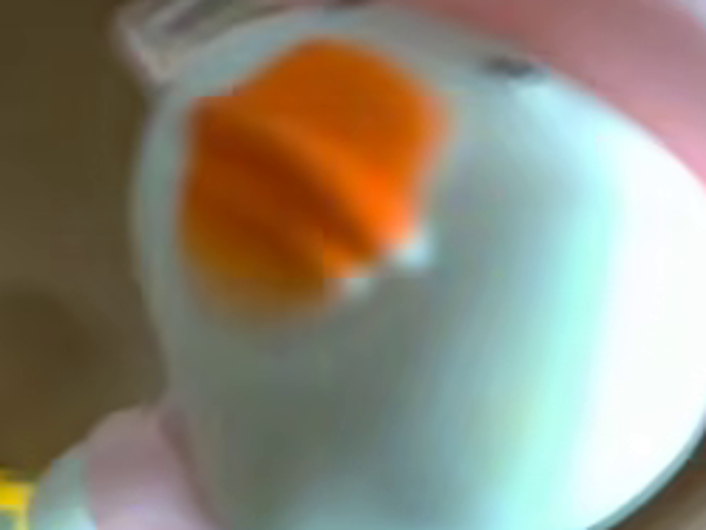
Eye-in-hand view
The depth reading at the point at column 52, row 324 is 12 inches.
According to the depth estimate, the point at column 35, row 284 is 11 inches from the camera.
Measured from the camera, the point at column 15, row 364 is 11 inches away.
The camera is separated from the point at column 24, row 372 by 12 inches.
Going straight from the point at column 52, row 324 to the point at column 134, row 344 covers 1 inch.
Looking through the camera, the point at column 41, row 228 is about 11 inches away.
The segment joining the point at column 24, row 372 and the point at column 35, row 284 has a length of 1 inch.
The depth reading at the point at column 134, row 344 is 12 inches.
